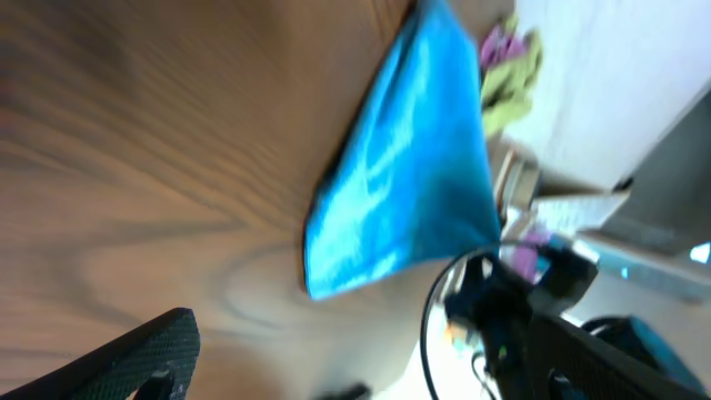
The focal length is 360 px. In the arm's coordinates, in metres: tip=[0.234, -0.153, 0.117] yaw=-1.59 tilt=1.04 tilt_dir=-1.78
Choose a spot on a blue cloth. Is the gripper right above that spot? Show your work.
Blue cloth: at (406, 190)
Spot straight below the gripper: (88, 185)
Offset right in the picture: about 0.241 m
Offset up in the picture: about -0.124 m
Picture right, in the arm's axes = (cos(yaw), sin(yaw)) = (cos(-1.59), sin(-1.59)) = (-0.019, -1.000)
Picture up, in the arm's axes = (-sin(yaw), cos(yaw)) = (1.000, -0.019)
Move = offset right * picture right + offset up * picture up = 0.241 * (-0.019, -1.000) + (-0.124) * (1.000, -0.019) = (-0.129, -0.239) m
Target = tip + move = (0.234, -0.153) + (-0.129, -0.239) = (0.105, -0.392) m
Length of the move = sqrt((-0.129)^2 + (-0.239)^2) = 0.272 m
Lined up (within 0.02 m)? 0.272 >= 0.02, so no
